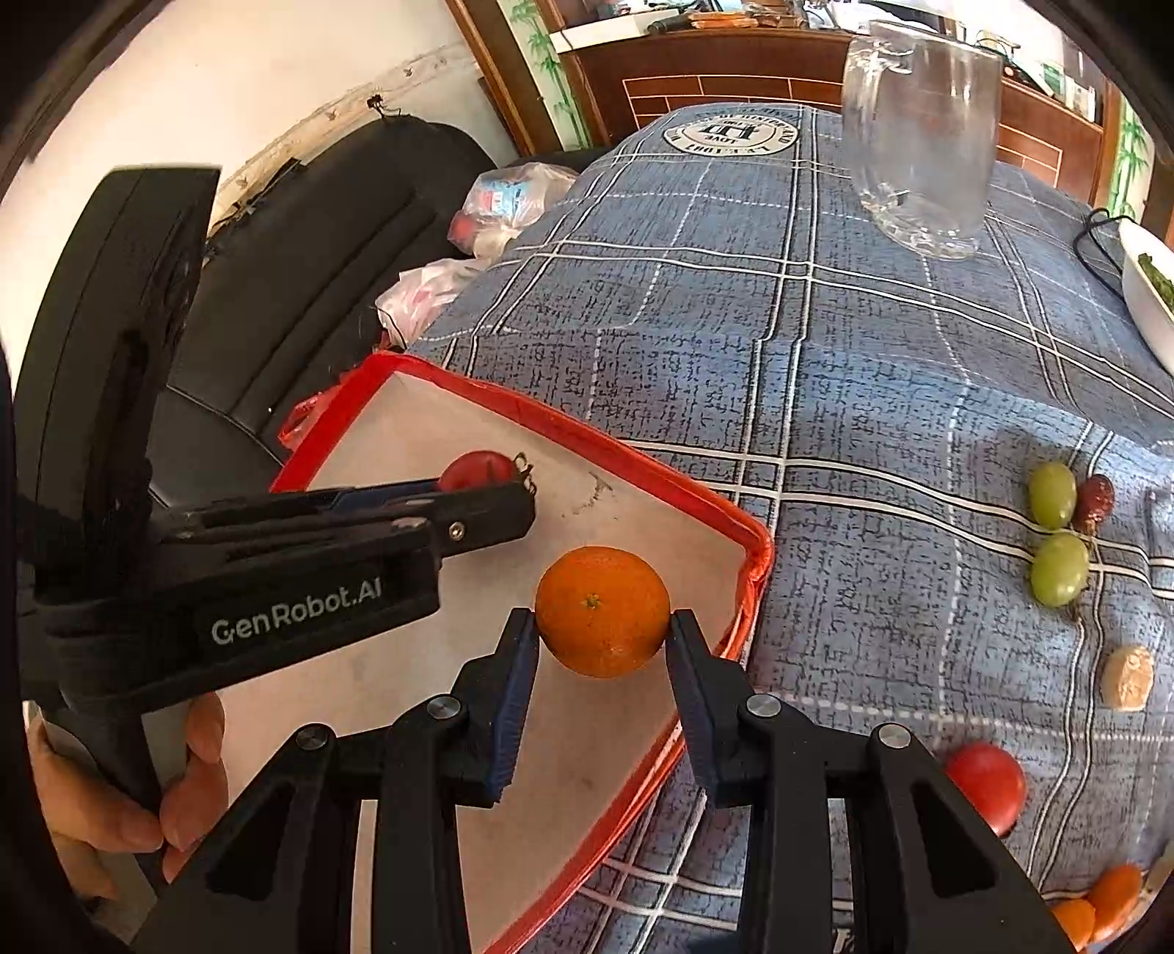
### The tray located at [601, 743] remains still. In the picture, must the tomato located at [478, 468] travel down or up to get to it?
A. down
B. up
A.

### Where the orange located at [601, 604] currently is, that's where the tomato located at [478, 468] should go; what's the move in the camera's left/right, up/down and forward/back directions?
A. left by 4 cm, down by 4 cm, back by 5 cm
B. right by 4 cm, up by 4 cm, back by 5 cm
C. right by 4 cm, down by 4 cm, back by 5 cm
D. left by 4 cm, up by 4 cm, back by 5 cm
C.

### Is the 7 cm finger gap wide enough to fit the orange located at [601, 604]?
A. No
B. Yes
B.

